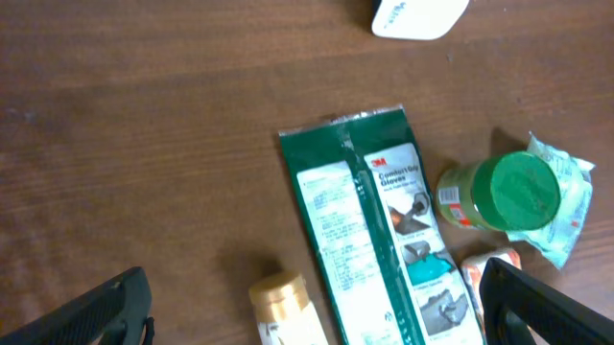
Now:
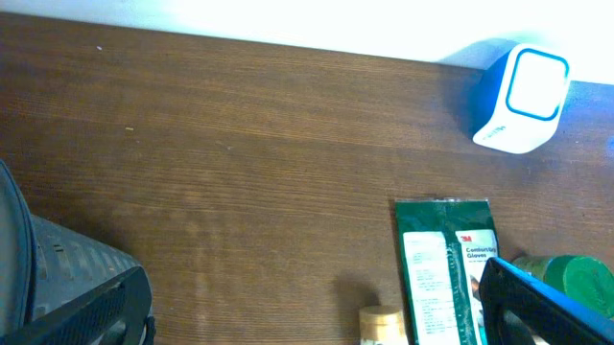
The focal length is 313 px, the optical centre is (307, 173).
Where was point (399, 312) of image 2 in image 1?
[297, 279]
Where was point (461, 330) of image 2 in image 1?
[387, 274]
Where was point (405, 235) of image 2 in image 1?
[299, 176]
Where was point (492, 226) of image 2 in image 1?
[412, 139]
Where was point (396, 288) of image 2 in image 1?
[300, 245]
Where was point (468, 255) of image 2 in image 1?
[382, 182]
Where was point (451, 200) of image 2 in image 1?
[355, 118]
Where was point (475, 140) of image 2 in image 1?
[376, 31]
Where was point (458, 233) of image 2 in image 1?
[367, 158]
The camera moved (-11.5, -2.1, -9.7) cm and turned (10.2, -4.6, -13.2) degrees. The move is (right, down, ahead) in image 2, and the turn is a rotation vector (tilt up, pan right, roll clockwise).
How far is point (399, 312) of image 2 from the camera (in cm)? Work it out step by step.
Match in image 1: (297, 279)
Lens distortion: small
Without the rotation = (297, 279) rotated by (-10.2, 4.6, 13.2) degrees = (290, 342)
Parallax in x = 290 - 399 = -109 px
Pixels from centre = 290 - 307 = -17 px
Depth = (focal length * move right - pixels from centre * move ahead) / parallax = (313 * (-11.5) - (-17) * (-9.7)) / (-109) = (-3599.5 - 164.9) / (-109) = -3764.4 / (-109) = 34.5 cm
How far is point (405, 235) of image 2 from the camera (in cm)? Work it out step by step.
Match in image 1: (299, 176)
Lens distortion: small
Without the rotation = (299, 176) rotated by (-10.2, 4.6, 13.2) degrees = (317, 233)
Parallax in x = 317 - 405 = -88 px
Pixels from centre = 317 - 307 = 10 px
Depth = (focal length * move right - pixels from centre * move ahead) / parallax = (313 * (-11.5) - 10 * (-9.7)) / (-88) = (-3599.5 - (-97)) / (-88) = -3502.5 / (-88) = 39.8 cm
